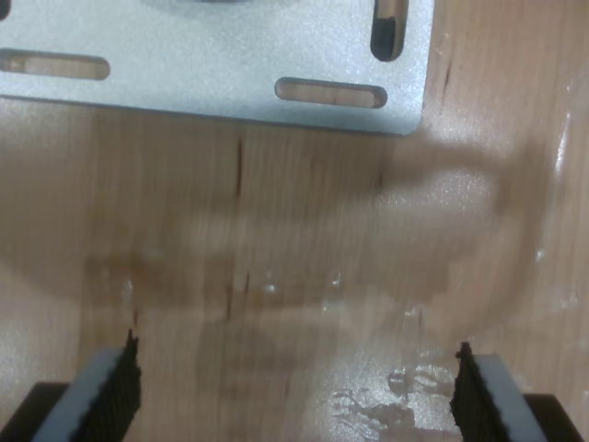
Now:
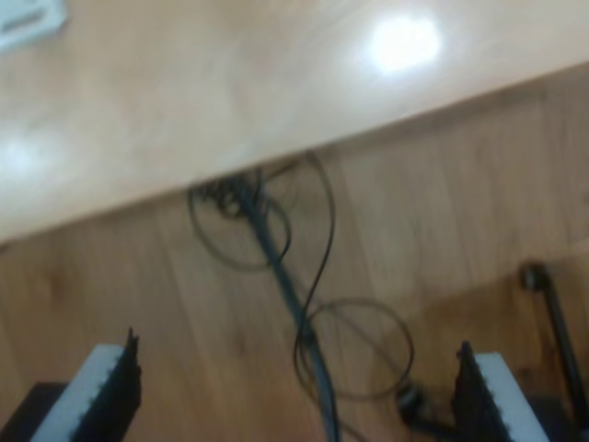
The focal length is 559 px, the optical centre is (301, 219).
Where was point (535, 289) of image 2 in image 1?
out of view
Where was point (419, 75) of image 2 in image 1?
out of view
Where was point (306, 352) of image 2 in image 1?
out of view
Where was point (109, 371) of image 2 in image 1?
on the gripper
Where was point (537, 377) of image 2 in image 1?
out of view
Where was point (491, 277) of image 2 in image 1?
out of view
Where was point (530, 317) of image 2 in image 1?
out of view
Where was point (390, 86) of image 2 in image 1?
out of view
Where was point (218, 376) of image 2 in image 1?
out of view
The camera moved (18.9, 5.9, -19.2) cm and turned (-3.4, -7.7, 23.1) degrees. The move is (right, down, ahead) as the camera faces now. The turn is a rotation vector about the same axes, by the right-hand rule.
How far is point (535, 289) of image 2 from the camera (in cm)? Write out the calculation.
In image 1: out of view, so can't triangulate
Depth ~ 91.0 cm
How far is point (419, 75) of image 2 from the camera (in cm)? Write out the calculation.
In image 1: out of view, so can't triangulate
Depth ~ 33.7 cm
